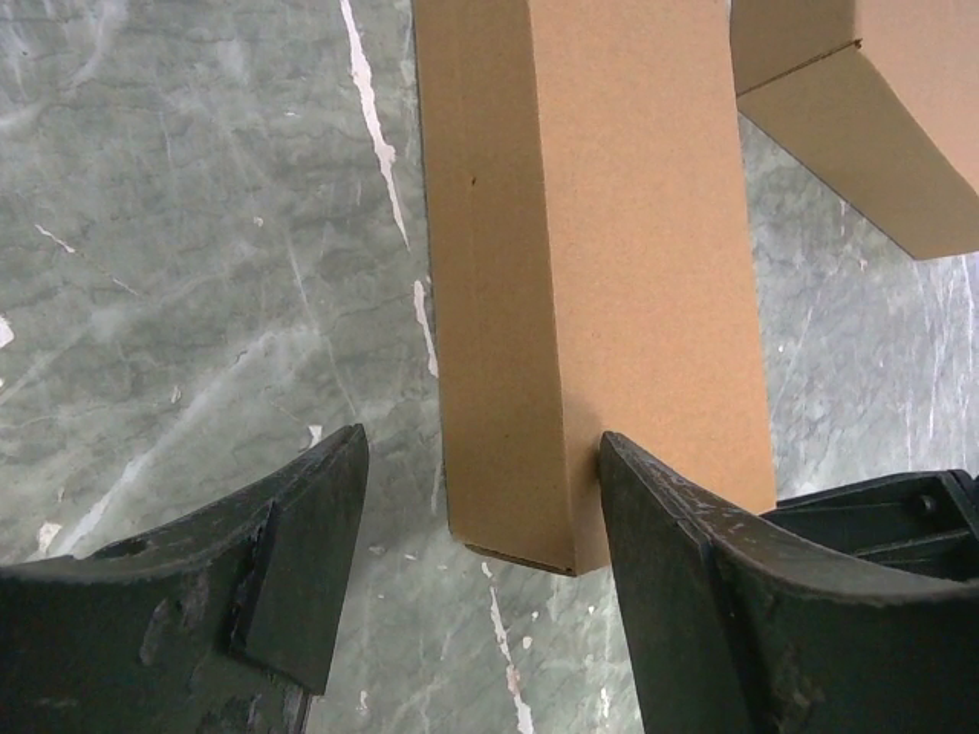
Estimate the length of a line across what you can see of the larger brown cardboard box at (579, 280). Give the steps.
True span: about 10.2 cm
Opposite edges: (435, 291), (752, 269)
Span in pixels = sqrt((752 - 435)^2 + (291 - 269)^2) = 318 px
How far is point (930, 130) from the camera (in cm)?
30.4
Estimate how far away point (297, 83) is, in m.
0.164
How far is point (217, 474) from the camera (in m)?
0.145
